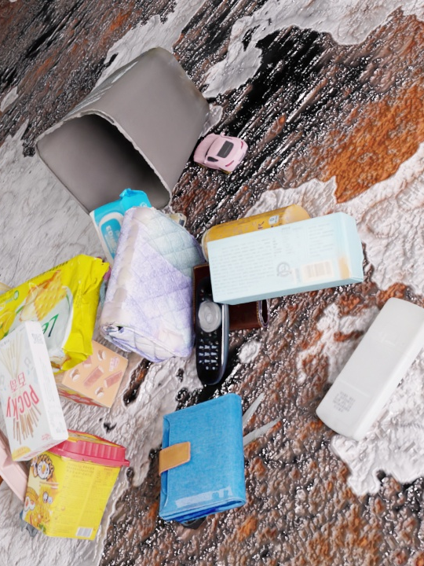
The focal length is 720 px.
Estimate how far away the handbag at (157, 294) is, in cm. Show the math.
Opposite edges: (174, 221), (142, 357)
Real span across the view ≈ 19.0 cm
Apparent span = √((174 - 142)² + (357 - 221)²) = 140 px
Depth = focal length · real span / apparent span = 720 · 19.0 / 140 = 97.7 cm
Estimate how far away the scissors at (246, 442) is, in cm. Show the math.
Opposite edges: (275, 418), (190, 528)
Real span across the view ≈ 16.0 cm
Apparent span = √((275 - 190)² + (528 - 418)²) = 139 px
Depth = focal length · real span / apparent span = 720 · 16.0 / 139 = 82.9 cm
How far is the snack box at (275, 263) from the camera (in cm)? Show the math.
Opposite edges: (210, 272), (361, 245)
Real span across the view ≈ 17.8 cm
Apparent span = √((361 - 210)² + (272 - 245)²) = 153 px
Depth = focal length · real span / apparent span = 720 · 17.8 / 153 = 83.8 cm
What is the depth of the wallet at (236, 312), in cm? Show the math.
Opposite edges: (192, 279), (266, 325)
Real span across the view ≈ 11.2 cm
Apparent span = √((266 - 192)² + (325 - 279)²) = 87 px
Depth = focal length · real span / apparent span = 720 · 11.2 / 87 = 92.7 cm
